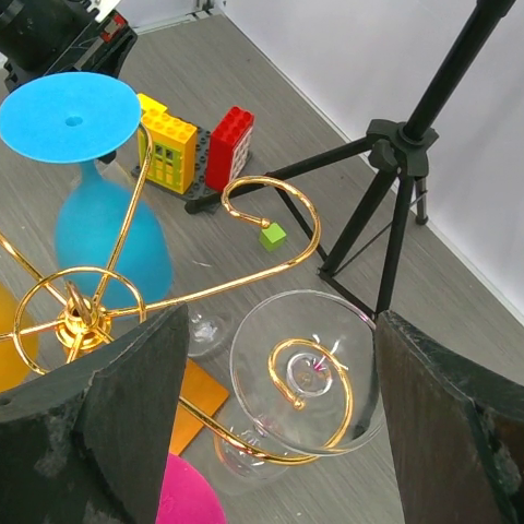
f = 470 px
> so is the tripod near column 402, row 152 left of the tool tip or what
no
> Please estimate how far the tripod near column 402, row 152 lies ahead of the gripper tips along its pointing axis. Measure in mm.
~246 millimetres
